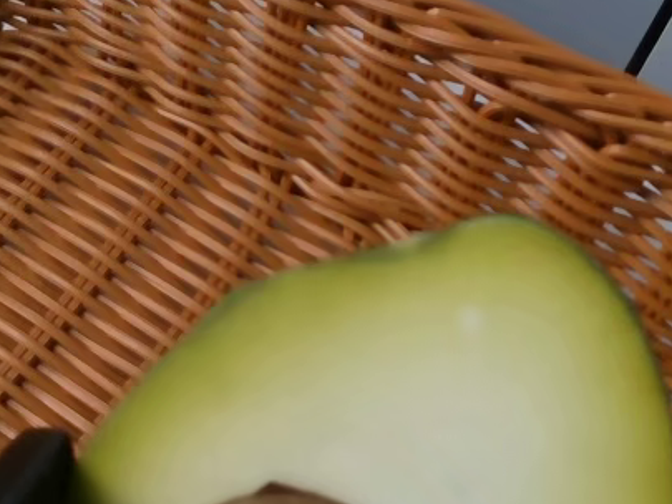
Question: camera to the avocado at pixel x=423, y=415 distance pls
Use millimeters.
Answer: Roughly 92 mm.

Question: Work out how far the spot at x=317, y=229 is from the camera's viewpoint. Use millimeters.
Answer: Roughly 246 mm.

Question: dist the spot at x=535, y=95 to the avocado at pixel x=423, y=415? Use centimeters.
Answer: Roughly 12.2 cm.

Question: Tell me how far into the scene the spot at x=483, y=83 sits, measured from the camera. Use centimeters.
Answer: Roughly 20.6 cm.

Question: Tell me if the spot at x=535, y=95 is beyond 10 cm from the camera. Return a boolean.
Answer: True

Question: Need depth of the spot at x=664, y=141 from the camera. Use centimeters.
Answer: Roughly 19.6 cm.

